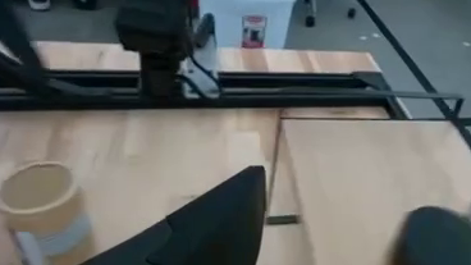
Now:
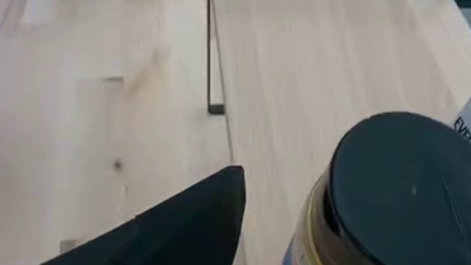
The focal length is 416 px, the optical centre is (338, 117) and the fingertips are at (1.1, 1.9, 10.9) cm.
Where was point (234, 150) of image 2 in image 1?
[314, 247]
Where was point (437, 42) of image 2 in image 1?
[447, 163]
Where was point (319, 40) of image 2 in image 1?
[362, 165]
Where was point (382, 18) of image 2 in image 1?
[405, 146]
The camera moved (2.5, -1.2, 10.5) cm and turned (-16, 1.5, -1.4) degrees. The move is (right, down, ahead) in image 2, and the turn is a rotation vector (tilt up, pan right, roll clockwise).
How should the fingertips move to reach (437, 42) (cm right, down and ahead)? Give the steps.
In image 1: (447, 163)
Lens distortion: small
With the camera's turn undone = (447, 163) rotated by (16, -1.5, 1.4) degrees = (436, 49)
Parallax in y = 49 − 42 = 7 px, too small to triangulate
Depth by eye ≈ 30.9 cm
Right of the camera = (x − centre x) × depth / focal length = (437 − 338) × 30.9 / 416 = 7.4 cm
Down from the camera = (y − centre y) × depth / focal length = (42 − 117) × 30.9 / 416 = -5.6 cm
From the fingertips = (right, down, depth) − fingertips = (7.4, -5.6, 30.9) − (1.1, 1.9, 10.9) = (6.3, -7.5, 20.0) cm
Is that point where the fingertips would close? no
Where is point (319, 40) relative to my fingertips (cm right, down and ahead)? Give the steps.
In image 1: (362, 165)
Lens distortion: small
With the camera's turn undone = (362, 165) rotated by (16, -1.5, 1.4) degrees = (351, 48)
Parallax in x = 351 − 319 = 32 px
Pixels from centre = 351 − 338 = 13 px
Depth = (focal length × move right − pixels from centre × move ahead) / parallax = (416 × 2.5 − 13 × 10.5) / 32 = (1040 − 136.5) / 32 = 903.5 / 32 = 28.2 cm
Right of the camera = (x − centre x) × depth / focal length = (319 − 338) × 28.2 / 416 = -1.3 cm
Down from the camera = (y − centre y) × depth / focal length = (40 − 117) × 28.2 / 416 = -5.2 cm
From the fingertips = (right, down, depth) − fingertips = (-1.3, -5.2, 28.2) − (1.1, 1.9, 10.9) = (-2.4, -7.1, 17.3) cm
Is that point where the fingertips would close? no
